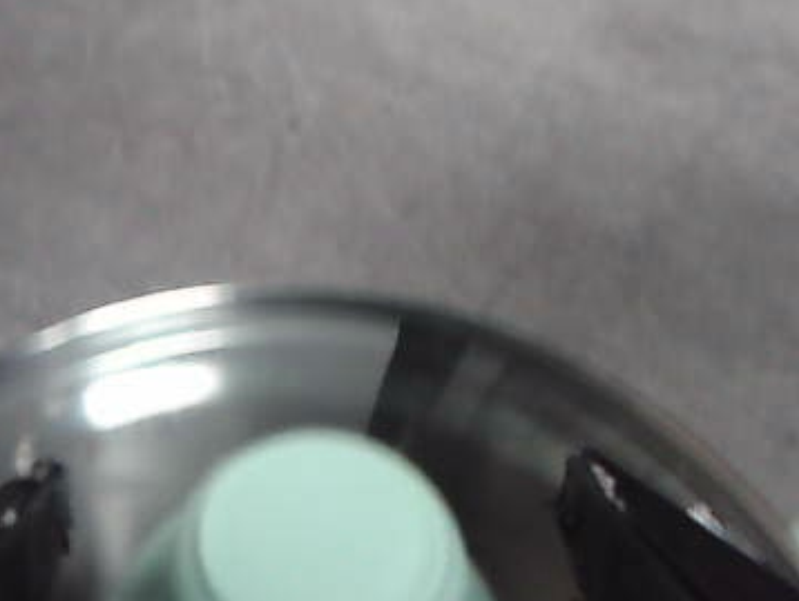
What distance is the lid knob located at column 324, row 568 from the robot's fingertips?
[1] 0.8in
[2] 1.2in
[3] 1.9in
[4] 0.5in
2
